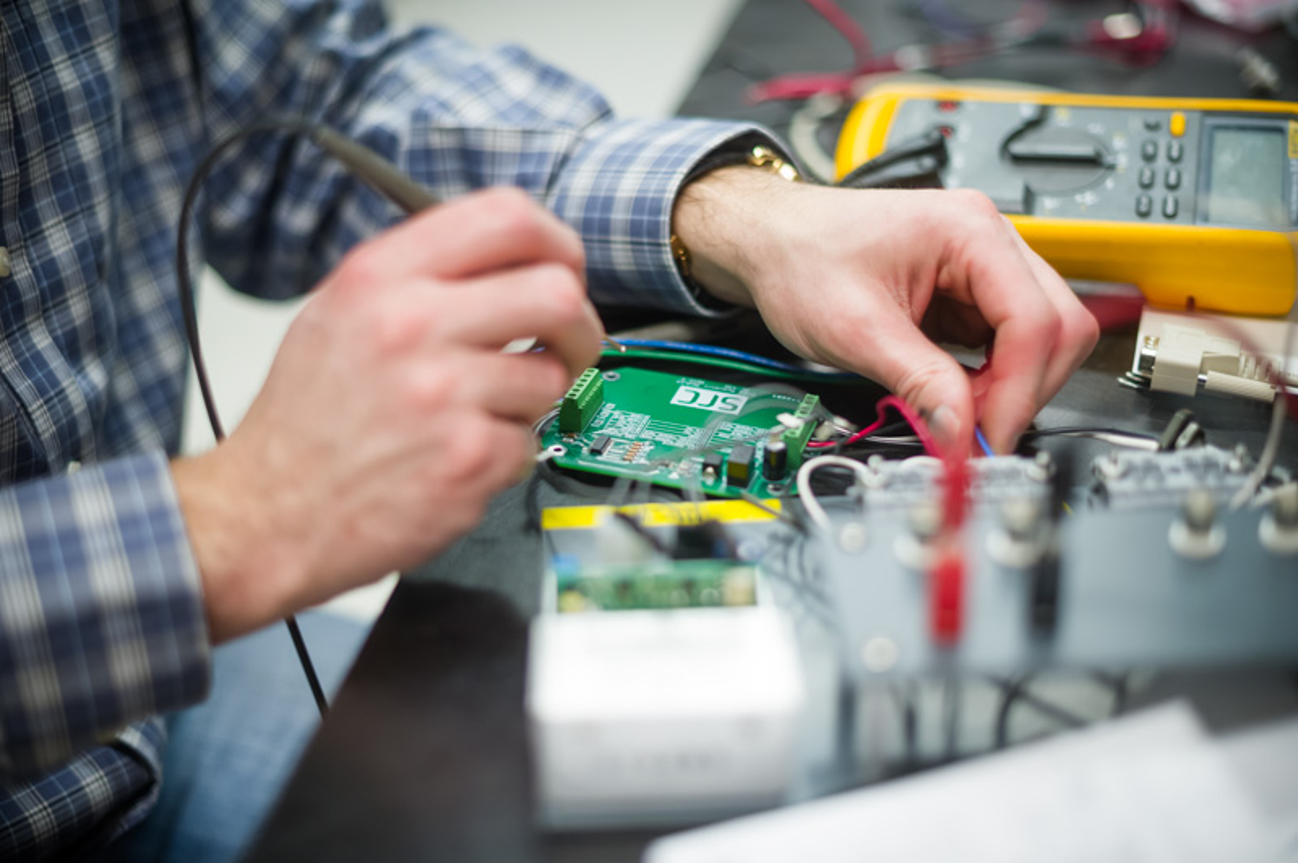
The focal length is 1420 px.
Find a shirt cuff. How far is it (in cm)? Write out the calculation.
Location: (643, 205)
Edges: (609, 304), (670, 120)
Apparent span = sqrt((670 - 609)**2 + (304 - 120)**2) = 194 px
True span ~ 8.5 cm
Distance from the camera = focal length * true span / apparent span = 1420 * 8.5 / 194 = 62.2 cm
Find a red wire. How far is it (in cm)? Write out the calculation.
Location: (880, 422)
Edges: (807, 445), (924, 424)
Apparent span = sqrt((924 - 807)**2 + (445 - 424)**2) = 119 px
True span ~ 4.3 cm
Distance from the camera = focal length * true span / apparent span = 1420 * 4.3 / 119 = 51.3 cm
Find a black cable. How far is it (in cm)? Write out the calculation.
Location: (361, 171)
Edges: (297, 122), (322, 716)
Apparent span = sqrt((322 - 297)**2 + (716 - 122)**2) = 595 px
True span ~ 20.5 cm
Distance from the camera = focal length * true span / apparent span = 1420 * 20.5 / 595 = 48.9 cm
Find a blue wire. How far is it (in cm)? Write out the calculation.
Location: (734, 357)
Edges: (618, 339), (859, 377)
Apparent span = sqrt((859 - 618)**2 + (377 - 339)**2) = 244 px
True span ~ 9.8 cm
Distance from the camera = focal length * true span / apparent span = 1420 * 9.8 / 244 = 57.0 cm
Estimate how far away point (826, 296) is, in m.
0.540
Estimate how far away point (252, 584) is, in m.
0.445
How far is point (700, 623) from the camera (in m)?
0.404
